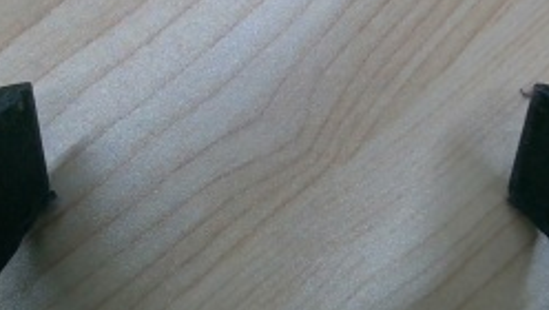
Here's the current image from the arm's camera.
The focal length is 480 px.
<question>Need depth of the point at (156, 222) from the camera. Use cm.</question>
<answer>11.2cm</answer>
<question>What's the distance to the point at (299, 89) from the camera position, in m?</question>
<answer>0.124m</answer>
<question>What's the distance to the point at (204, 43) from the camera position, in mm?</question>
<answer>125mm</answer>
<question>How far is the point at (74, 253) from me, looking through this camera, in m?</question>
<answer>0.109m</answer>
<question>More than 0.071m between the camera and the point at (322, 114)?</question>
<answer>yes</answer>
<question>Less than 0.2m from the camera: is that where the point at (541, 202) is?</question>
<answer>yes</answer>
